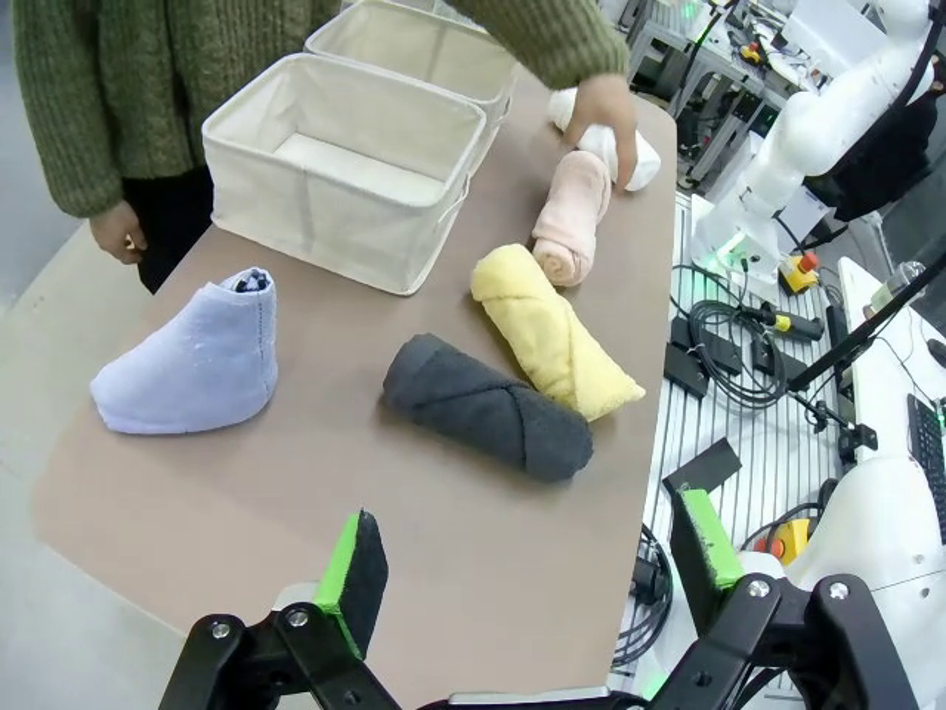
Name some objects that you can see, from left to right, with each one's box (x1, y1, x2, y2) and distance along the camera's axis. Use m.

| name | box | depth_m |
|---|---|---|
| white fabric storage bin | [203, 55, 485, 294] | 0.694 |
| white fabric storage bin | [306, 0, 516, 172] | 0.780 |
| dark gray rolled towel | [383, 334, 593, 482] | 0.484 |
| yellow rolled towel | [472, 244, 646, 422] | 0.539 |
| pink rolled towel | [532, 151, 610, 287] | 0.630 |

